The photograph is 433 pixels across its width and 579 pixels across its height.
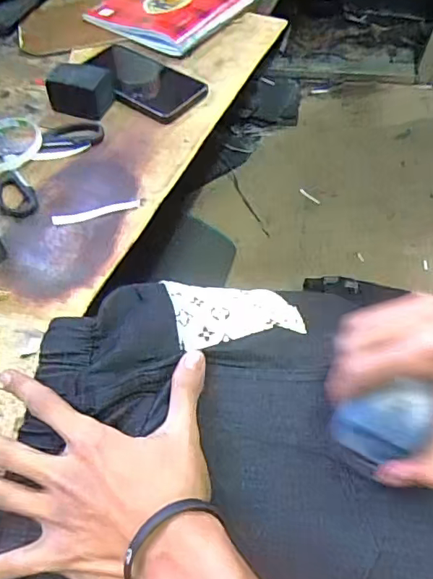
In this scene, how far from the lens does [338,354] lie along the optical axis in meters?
0.33

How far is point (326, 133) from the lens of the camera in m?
1.71

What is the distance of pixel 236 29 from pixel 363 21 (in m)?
1.60

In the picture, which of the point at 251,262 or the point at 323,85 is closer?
the point at 251,262

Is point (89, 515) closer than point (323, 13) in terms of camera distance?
Yes

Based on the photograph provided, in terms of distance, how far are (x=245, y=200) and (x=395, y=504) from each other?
1.27 m

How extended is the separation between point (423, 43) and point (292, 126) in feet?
2.17

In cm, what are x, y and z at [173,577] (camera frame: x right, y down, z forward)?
(-2.3, 15.0, 25.7)

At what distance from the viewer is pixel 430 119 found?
69.01 inches

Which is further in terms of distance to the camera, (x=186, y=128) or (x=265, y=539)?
(x=186, y=128)

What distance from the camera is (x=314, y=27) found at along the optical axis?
193.6 cm

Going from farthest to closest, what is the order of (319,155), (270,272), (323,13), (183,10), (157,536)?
(323,13)
(319,155)
(270,272)
(183,10)
(157,536)

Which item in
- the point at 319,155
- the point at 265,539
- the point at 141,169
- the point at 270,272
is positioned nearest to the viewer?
the point at 265,539

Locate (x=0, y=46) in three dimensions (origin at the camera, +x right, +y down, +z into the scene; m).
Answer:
(-0.288, -0.323, 0.655)

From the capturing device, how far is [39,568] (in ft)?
0.95

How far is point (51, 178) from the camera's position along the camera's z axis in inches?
20.37

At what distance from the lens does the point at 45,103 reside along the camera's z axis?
0.59 metres

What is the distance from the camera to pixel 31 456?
1.016 feet

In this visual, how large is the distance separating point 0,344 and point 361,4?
213.2cm

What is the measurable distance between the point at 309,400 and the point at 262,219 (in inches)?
46.17

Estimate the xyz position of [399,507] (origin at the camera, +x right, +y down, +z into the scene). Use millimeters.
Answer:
(119, 143, 329)

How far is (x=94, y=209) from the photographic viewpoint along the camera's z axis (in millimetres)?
495

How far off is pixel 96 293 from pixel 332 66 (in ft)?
5.63
